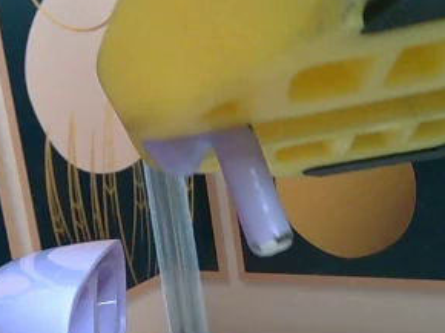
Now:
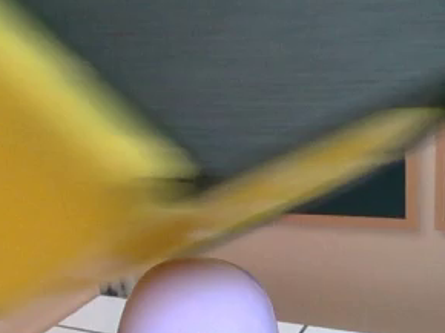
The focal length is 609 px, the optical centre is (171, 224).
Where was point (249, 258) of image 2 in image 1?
[325, 323]
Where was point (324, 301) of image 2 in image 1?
out of view
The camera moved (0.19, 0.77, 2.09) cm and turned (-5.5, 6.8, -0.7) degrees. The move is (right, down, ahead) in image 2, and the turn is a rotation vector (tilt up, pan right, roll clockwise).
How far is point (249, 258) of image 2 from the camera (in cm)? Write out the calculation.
In image 1: (325, 323)
Lens distortion: small
Corrected for the turn = (325, 323) rotated by (5.5, -6.8, 0.7) degrees = (248, 264)
Disparity in y = 264 - 258 = 6 px, too small to triangulate
Depth ~ 79.8 cm
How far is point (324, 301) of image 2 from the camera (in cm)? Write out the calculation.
In image 1: out of view, so can't triangulate
Depth ~ 75.9 cm
